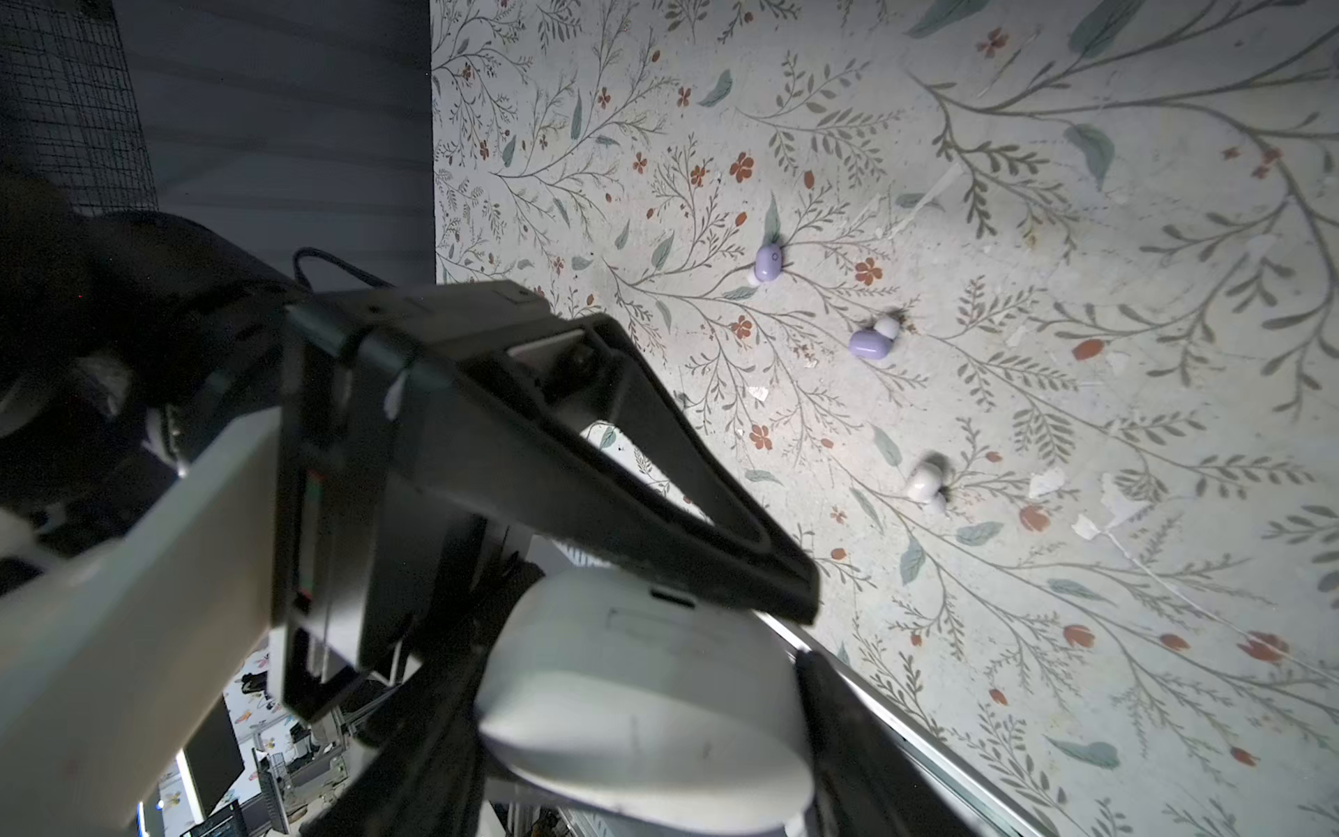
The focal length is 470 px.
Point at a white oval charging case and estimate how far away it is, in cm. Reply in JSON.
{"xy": [653, 695], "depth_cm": 7.0}
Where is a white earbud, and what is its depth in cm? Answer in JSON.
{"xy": [925, 483], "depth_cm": 25.2}
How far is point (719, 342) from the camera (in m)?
0.344
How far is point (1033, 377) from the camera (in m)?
0.222
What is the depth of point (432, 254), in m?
0.689
